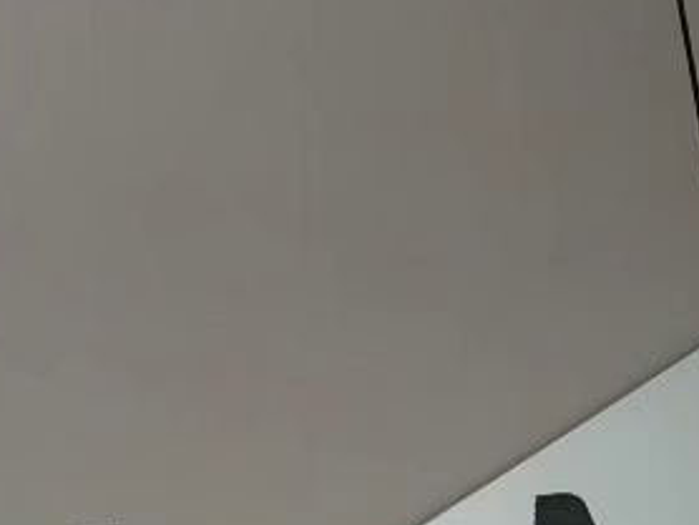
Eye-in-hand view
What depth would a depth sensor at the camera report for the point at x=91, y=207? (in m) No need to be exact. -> 0.36
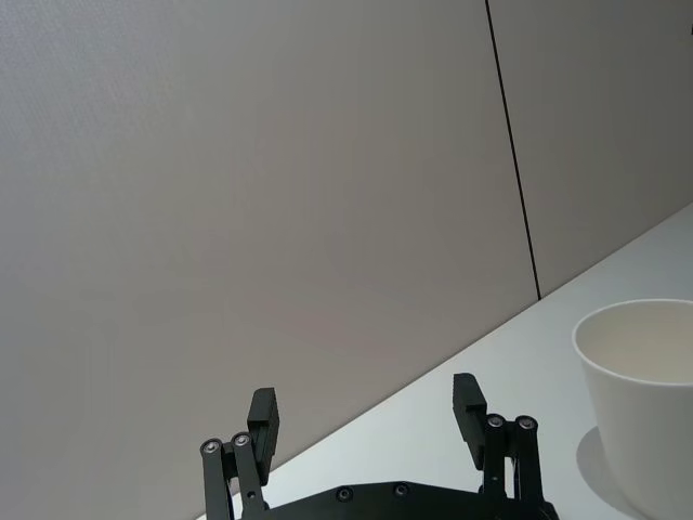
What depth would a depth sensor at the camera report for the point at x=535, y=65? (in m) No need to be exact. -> 0.48
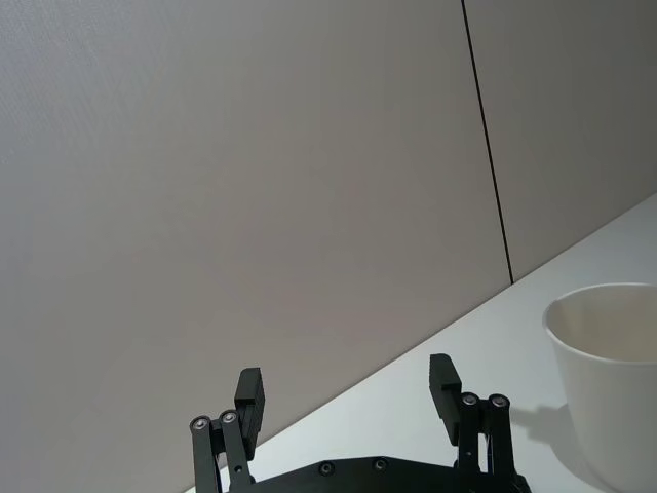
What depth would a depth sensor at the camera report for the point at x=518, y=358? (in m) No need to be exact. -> 0.40
